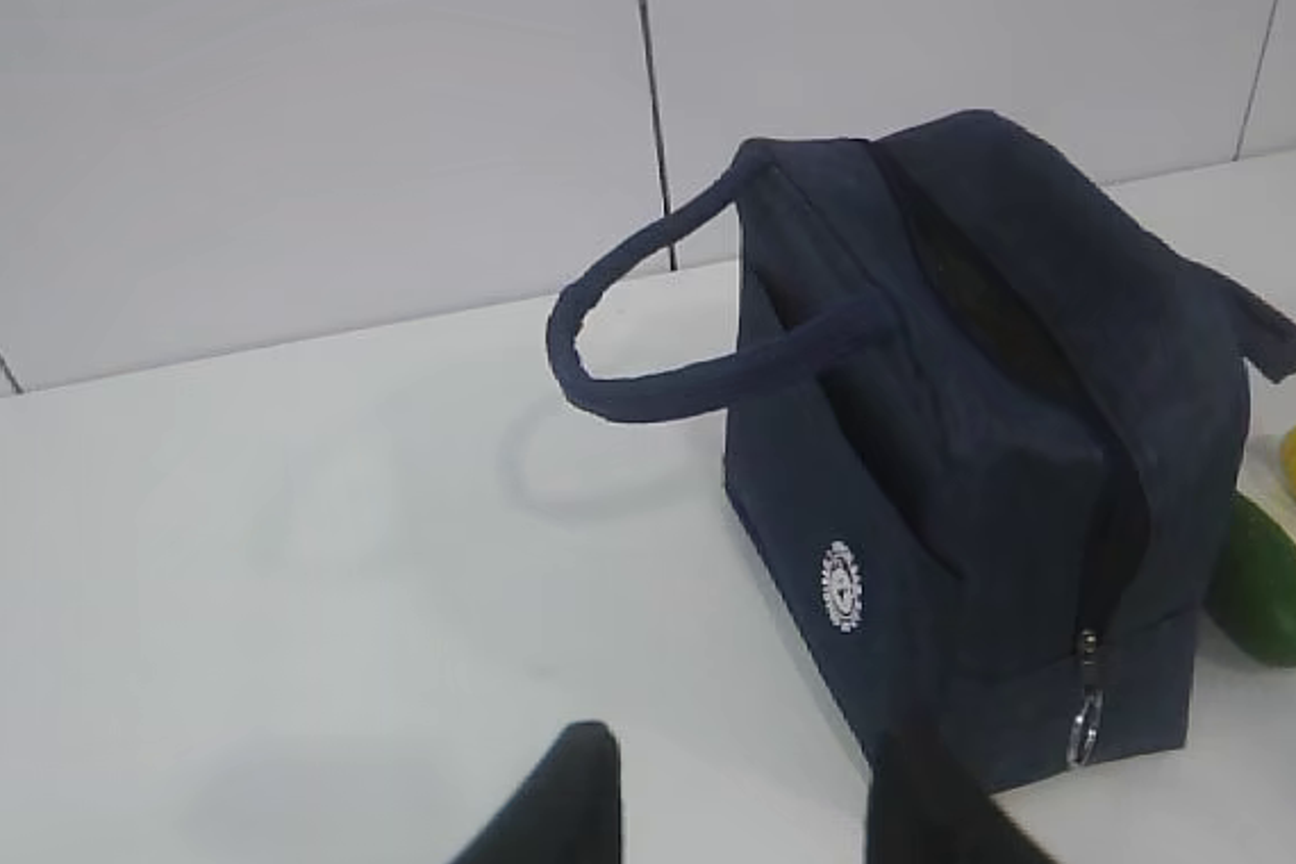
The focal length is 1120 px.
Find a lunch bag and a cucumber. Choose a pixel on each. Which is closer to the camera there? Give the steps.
Lunch bag: at (981, 389), depth ≈ 34.1 cm
Cucumber: at (1269, 601), depth ≈ 46.7 cm
Compare the depths: 34.1 < 46.7
Answer: lunch bag
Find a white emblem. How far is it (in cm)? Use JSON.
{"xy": [840, 567], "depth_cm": 42.7}
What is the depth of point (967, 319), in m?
0.36
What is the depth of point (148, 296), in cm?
63.8
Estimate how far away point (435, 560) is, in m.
0.55
